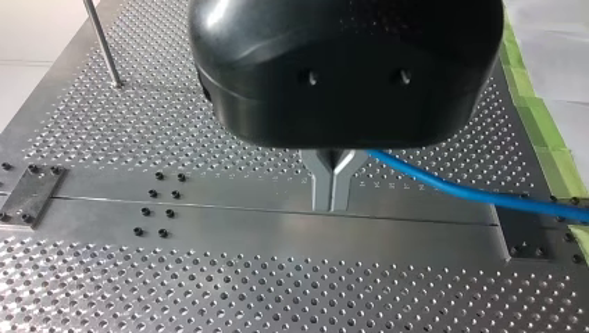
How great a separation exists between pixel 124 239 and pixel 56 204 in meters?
0.111

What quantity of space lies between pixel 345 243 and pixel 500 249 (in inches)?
7.42

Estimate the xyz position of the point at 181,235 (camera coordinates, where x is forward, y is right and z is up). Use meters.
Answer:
(0.515, -0.144, -0.068)

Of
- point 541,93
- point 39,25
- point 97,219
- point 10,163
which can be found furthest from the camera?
point 39,25

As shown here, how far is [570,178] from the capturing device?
0.588 m

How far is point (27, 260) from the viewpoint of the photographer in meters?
0.490

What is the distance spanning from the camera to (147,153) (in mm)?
603

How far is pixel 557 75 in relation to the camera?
748 millimetres

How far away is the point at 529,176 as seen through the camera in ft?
1.934

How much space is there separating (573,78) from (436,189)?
39.5cm

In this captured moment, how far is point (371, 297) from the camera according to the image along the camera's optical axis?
0.468m

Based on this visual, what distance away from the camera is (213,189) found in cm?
56.3

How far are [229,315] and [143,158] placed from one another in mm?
270

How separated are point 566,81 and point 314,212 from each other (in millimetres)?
533

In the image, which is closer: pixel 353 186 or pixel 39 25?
pixel 353 186

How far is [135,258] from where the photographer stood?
1.617 feet

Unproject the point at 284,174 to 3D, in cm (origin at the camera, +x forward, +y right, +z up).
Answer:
(58.4, -2.1, 0.8)

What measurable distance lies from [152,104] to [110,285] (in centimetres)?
31.2

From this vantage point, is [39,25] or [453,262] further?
[39,25]

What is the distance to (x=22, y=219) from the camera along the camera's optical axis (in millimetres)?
515

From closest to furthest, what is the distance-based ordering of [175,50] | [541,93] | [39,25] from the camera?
[541,93] < [175,50] < [39,25]

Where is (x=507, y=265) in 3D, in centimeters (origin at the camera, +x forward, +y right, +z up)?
(49.8, 24.5, -10.1)

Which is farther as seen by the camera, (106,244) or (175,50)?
(175,50)
